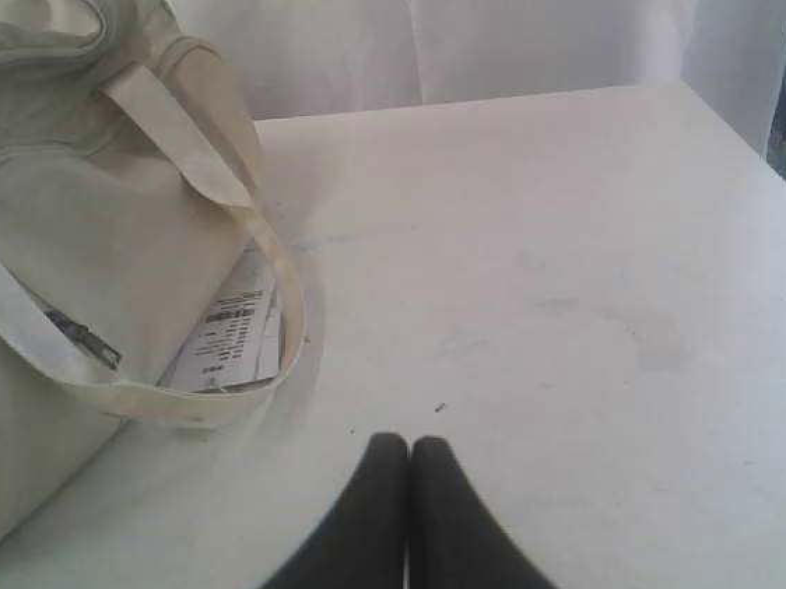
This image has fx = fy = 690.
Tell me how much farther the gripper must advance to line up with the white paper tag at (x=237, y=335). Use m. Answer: about 0.282 metres
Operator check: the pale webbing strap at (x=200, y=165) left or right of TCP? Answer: left
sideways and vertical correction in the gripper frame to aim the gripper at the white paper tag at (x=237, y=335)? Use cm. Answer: left by 10.0 centimetres and down by 9.1 centimetres
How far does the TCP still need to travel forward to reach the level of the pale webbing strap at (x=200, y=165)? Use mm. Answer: about 288 millimetres
